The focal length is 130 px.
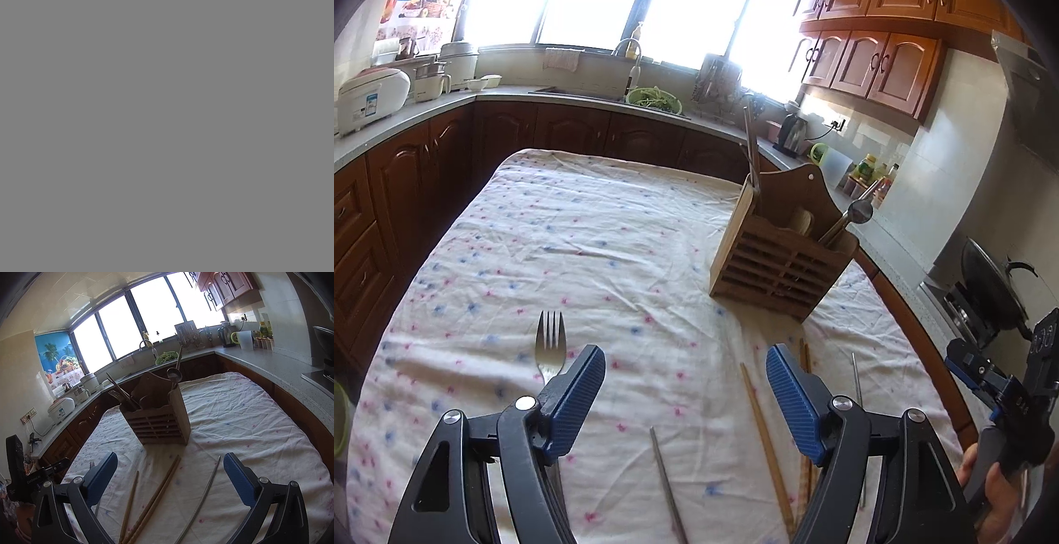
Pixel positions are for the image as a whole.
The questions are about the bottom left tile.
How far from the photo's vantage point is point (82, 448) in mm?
484

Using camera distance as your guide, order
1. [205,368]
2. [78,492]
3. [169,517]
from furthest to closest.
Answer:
1. [205,368]
2. [169,517]
3. [78,492]

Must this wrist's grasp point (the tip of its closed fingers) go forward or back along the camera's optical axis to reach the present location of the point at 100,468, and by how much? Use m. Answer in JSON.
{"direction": "back", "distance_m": 0.050}

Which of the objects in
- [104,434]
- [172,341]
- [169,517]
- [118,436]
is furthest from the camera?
[172,341]

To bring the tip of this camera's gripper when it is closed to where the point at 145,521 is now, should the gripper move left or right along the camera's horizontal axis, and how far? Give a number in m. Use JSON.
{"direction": "left", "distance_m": 0.046}

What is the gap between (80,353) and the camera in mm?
1832

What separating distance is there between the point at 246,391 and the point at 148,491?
44.1cm

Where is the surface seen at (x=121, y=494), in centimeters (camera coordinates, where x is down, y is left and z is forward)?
(18.0, 11.0, 24.1)

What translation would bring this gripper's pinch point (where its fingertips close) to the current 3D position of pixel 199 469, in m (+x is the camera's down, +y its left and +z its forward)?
(0.073, -0.059, 0.113)

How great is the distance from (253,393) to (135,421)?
1.320 feet

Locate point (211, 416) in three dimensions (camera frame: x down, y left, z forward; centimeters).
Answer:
(0.2, -12.5, 37.2)

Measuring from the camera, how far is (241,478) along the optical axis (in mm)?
73

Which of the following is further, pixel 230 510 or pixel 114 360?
pixel 114 360

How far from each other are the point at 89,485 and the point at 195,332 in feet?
5.645

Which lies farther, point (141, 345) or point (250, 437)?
point (141, 345)

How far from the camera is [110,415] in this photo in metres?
0.687

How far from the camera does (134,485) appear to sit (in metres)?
0.254

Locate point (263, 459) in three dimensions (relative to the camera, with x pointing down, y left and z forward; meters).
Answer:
(0.087, -0.183, 0.193)

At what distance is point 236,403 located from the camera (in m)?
0.376

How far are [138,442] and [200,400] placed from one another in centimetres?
27.3

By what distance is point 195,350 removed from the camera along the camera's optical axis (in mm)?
1443

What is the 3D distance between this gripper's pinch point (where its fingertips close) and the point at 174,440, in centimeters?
19.4

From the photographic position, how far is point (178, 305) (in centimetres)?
141.2

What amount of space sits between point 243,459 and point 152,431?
0.223 meters

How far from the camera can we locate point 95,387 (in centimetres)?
164.5

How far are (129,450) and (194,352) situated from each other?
136.4 cm

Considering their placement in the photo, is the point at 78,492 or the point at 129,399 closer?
the point at 78,492
